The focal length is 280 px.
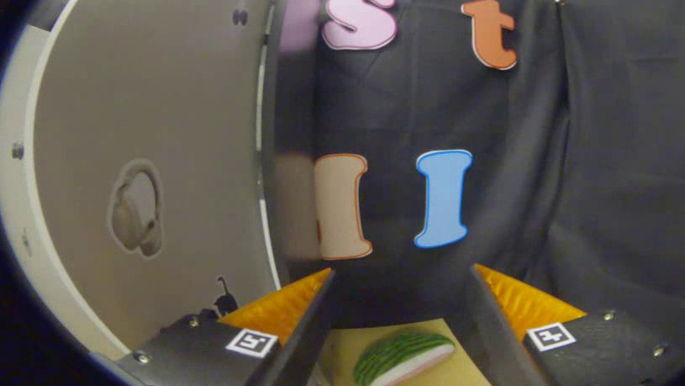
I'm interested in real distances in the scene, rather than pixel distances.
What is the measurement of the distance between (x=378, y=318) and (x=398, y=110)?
735 millimetres

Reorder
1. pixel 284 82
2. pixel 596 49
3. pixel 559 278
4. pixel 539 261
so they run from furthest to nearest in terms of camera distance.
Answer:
pixel 539 261 > pixel 559 278 > pixel 596 49 > pixel 284 82

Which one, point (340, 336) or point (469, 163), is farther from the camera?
point (340, 336)

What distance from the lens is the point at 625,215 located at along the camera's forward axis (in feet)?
1.43

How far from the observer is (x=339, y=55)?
0.58m

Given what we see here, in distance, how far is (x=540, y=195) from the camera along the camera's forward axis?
2.264ft

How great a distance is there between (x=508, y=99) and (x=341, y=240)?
66.7cm

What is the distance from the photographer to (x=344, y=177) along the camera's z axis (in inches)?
26.05

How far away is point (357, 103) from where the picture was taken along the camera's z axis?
617mm

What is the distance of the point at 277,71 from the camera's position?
27.4cm

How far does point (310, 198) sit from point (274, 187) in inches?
10.85

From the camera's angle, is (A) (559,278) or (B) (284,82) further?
(A) (559,278)

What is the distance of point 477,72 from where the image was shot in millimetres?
611

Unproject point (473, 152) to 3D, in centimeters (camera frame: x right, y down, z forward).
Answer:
(35.6, -12.0, 66.3)

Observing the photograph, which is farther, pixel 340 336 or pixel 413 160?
pixel 340 336

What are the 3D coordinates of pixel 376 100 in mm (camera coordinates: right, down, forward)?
(77, -256, 619)

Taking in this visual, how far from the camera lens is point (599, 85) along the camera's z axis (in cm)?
47.9

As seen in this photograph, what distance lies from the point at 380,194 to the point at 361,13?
0.55 metres

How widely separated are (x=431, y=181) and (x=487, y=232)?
26.6cm

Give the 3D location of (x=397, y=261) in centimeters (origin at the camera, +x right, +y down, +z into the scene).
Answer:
(14.8, 22.7, 74.1)

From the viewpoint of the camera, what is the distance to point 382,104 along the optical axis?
2.044 ft

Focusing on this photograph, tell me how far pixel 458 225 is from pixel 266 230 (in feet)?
1.90

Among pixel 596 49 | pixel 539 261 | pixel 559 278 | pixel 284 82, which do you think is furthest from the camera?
pixel 539 261
